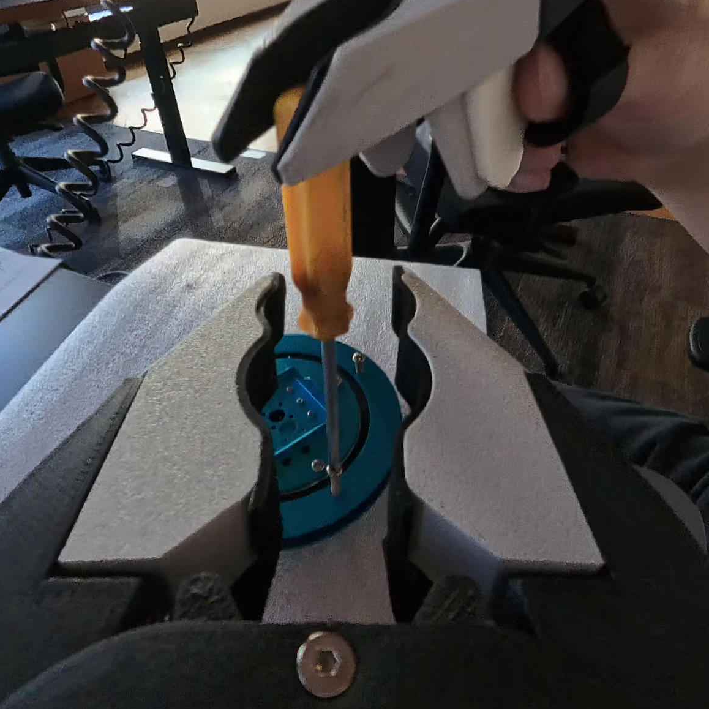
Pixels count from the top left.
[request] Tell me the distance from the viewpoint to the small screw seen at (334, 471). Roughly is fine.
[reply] Looks like 208 millimeters.
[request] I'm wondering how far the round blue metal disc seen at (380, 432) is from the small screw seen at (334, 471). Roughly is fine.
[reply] About 36 millimeters apart.
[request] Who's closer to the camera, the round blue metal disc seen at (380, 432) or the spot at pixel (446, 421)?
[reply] The closer one is the spot at pixel (446, 421).
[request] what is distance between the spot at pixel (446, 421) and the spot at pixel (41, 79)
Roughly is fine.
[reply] Close to 2159 millimeters.
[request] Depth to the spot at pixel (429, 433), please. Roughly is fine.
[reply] 83 millimeters.
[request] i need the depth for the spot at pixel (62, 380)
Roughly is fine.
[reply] 309 millimeters or so.
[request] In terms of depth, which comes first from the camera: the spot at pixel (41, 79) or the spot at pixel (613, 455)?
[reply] I'd say the spot at pixel (613, 455).
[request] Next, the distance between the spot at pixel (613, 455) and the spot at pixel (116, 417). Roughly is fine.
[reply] Somewhere around 82 millimeters.
